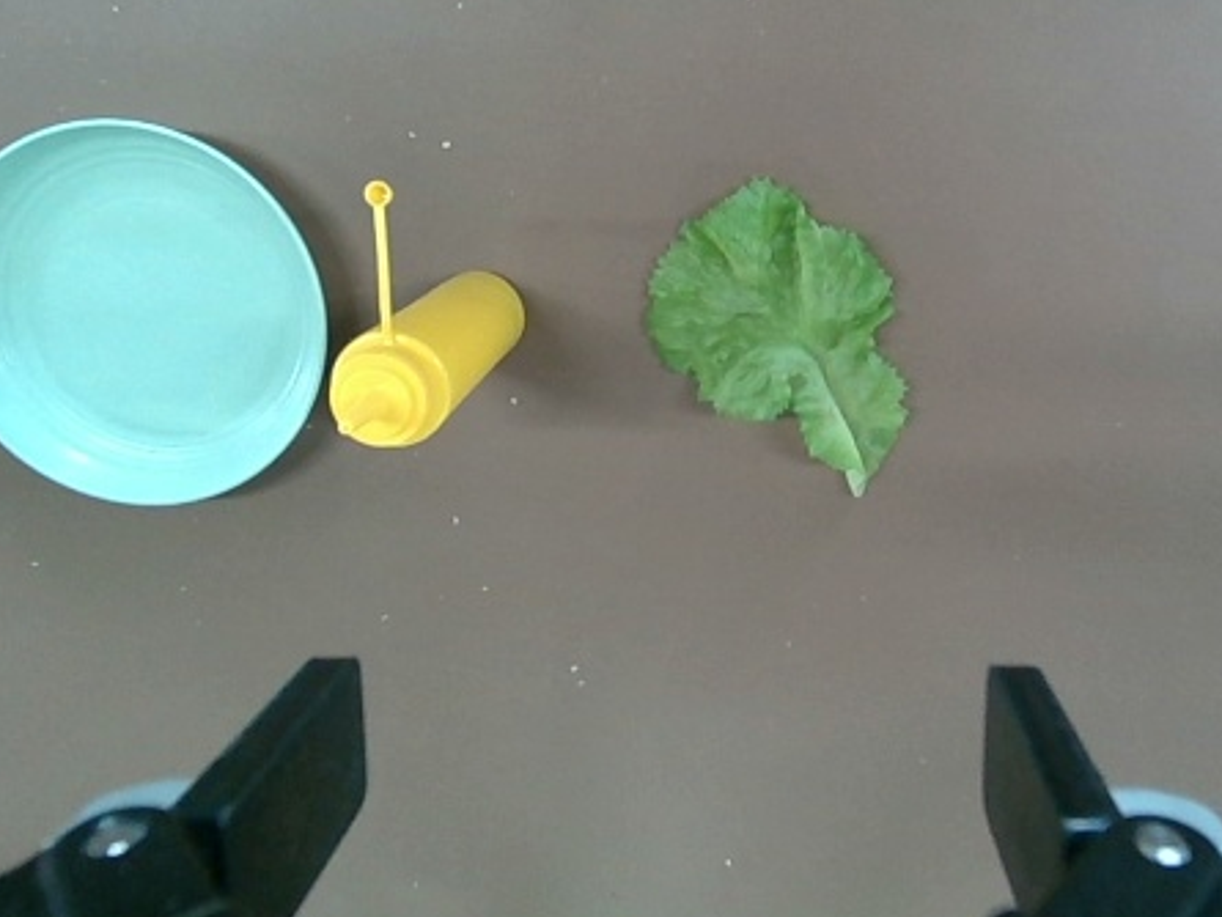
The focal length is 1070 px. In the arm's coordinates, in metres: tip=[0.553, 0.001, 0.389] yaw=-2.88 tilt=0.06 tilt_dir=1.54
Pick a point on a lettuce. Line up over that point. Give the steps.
Lettuce: pixel (767, 300)
Spot straight below the gripper: (737, 293)
Offset right in the image: about 0.014 m
Offset up in the image: about -0.004 m
Image right, in the arm's axes = (cos(yaw), sin(yaw)) = (cos(-2.88), sin(-2.88)) = (-0.966, -0.259)
Image up, in the arm's axes = (-sin(yaw), cos(yaw)) = (0.259, -0.966)
Move = offset right * image right + offset up * image up = 0.014 * (-0.966, -0.259) + (-0.004) * (0.259, -0.966) = (-0.015, 0.000) m
New position = tip + move = (0.553, 0.001) + (-0.015, 0.000) = (0.538, 0.001) m
Distance to move = sqrt((-0.015)^2 + 0.000^2) = 0.015 m
Lined up to begin with (within 0.02 m)? 0.015 < 0.02, so yes
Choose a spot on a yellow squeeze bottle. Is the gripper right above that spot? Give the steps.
Yellow squeeze bottle: pixel (413, 366)
Spot straight below the gripper: (737, 293)
Offset right in the image: about -0.123 m
Offset up in the image: about -0.005 m
Image right, in the arm's axes = (cos(yaw), sin(yaw)) = (cos(-2.88), sin(-2.88)) = (-0.966, -0.259)
Image up, in the arm's axes = (-sin(yaw), cos(yaw)) = (0.259, -0.966)
Move = offset right * image right + offset up * image up = -0.123 * (-0.966, -0.259) + (-0.005) * (0.259, -0.966) = (0.118, 0.037) m
New position = tip + move = (0.553, 0.001) + (0.118, 0.037) = (0.671, 0.038) m
Distance to move = sqrt(0.118^2 + 0.037^2) = 0.124 m
Lined up (within 0.02 m)? 0.124 >= 0.02, so no
